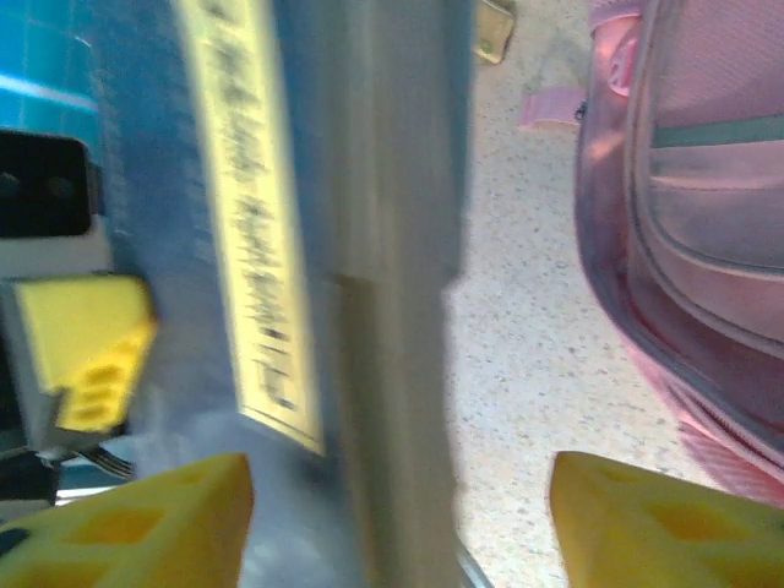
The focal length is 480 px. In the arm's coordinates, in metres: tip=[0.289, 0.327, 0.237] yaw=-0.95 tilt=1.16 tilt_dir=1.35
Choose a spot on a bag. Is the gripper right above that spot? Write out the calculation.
Bag: pixel (711, 244)
Spot straight below the gripper: (752, 457)
Error right in the image ≈ 0.001 m
Error up in the image ≈ 0.083 m
Image right, in the arm's axes = (cos(yaw), sin(yaw)) = (cos(-0.95), sin(-0.95)) = (0.582, -0.813)
Image up, in the arm's axes = (-sin(yaw), cos(yaw)) = (0.813, 0.582)
Move = error right × image right + error up × image up = 0.001 × (0.582, -0.813) + 0.083 × (0.813, 0.582) = (0.068, 0.047) m
New position = tip + move = (0.289, 0.327) + (0.068, 0.047) = (0.357, 0.374) m
Length of the move = √(0.068² + 0.047²) = 0.083 m
Lined up (within 0.02 m)? 0.083 ≥ 0.02, so no
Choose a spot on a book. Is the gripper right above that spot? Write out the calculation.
Book: pixel (268, 244)
Spot straight below the gripper: (752, 457)
Error right in the image ≈ -0.008 m
Error up in the image ≈ 0.046 m
Image right, in the arm's axes = (cos(yaw), sin(yaw)) = (cos(-0.95), sin(-0.95)) = (0.582, -0.813)
Image up, in the arm's axes = (-sin(yaw), cos(yaw)) = (0.813, 0.582)
Move = error right × image right + error up × image up = -0.008 × (0.582, -0.813) + 0.046 × (0.813, 0.582) = (0.033, 0.033) m
New position = tip + move = (0.289, 0.327) + (0.033, 0.033) = (0.322, 0.360) m
Length of the move = √(0.033² + 0.033²) = 0.047 m
Lined up (within 0.02 m)? 0.047 ≥ 0.02, so no
